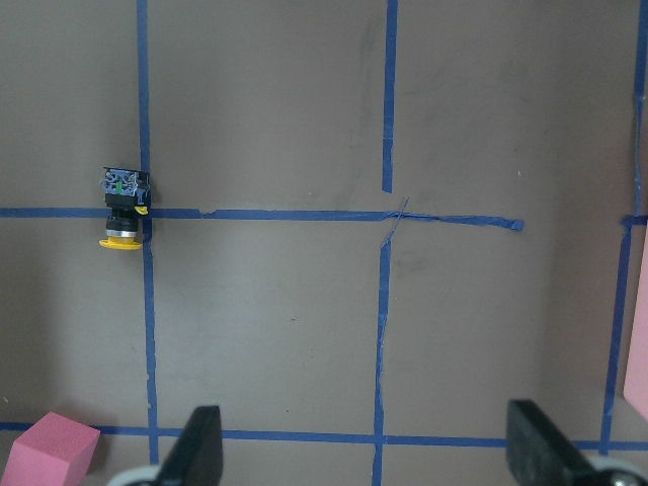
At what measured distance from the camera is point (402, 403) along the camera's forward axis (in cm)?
49.4

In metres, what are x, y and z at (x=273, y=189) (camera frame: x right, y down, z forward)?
(-0.051, -0.055, 0.468)

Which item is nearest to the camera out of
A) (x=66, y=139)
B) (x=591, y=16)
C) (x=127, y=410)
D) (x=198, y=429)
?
(x=198, y=429)

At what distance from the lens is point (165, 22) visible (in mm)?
451

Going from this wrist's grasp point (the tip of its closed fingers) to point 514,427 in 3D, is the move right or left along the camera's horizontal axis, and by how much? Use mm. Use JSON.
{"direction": "right", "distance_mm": 44}

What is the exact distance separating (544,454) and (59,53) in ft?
1.715

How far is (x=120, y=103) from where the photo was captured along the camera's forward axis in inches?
18.22

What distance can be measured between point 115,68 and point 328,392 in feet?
1.281

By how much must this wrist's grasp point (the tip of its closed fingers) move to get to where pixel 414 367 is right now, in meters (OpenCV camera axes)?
(0.080, 0.069, 0.327)

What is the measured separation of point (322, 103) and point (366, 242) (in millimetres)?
142

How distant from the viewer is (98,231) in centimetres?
48.2

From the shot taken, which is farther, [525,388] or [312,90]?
[525,388]

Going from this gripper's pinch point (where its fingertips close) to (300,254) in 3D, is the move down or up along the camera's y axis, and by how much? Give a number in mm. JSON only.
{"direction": "up", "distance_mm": 48}

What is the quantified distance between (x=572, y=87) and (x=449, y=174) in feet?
0.457

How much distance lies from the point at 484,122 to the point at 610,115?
0.118 metres

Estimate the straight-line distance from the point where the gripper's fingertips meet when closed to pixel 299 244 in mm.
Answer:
322

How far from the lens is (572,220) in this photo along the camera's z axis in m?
0.460

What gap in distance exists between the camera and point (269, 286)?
1.582ft

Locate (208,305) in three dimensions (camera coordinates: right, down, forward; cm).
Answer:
(-12.2, 6.3, 48.8)

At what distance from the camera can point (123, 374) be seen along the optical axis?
502 mm

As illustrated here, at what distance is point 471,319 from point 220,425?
37.9 centimetres

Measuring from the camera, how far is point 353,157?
0.461 m

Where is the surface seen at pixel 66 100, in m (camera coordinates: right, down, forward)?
(-0.257, -0.143, 0.465)

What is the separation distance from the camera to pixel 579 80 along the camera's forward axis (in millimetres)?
441

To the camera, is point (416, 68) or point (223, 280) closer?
point (416, 68)

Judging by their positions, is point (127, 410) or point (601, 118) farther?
point (127, 410)

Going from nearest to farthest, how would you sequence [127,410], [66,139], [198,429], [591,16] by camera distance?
[198,429] → [591,16] → [66,139] → [127,410]
